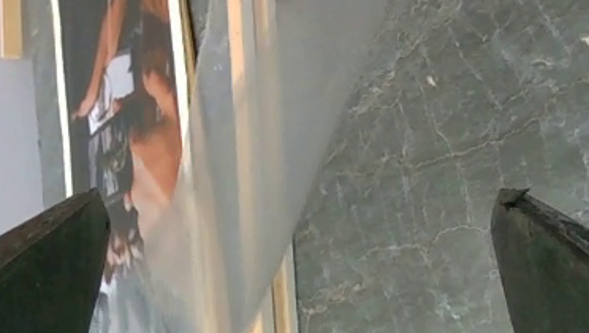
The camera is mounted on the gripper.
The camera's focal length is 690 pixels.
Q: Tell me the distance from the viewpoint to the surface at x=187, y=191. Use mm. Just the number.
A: 472
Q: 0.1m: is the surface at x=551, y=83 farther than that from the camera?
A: yep
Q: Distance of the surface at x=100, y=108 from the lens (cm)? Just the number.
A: 61.8
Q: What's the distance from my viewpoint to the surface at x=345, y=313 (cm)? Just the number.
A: 34.3
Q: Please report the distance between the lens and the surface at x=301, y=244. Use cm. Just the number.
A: 37.1
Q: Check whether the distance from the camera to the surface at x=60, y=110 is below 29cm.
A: nope
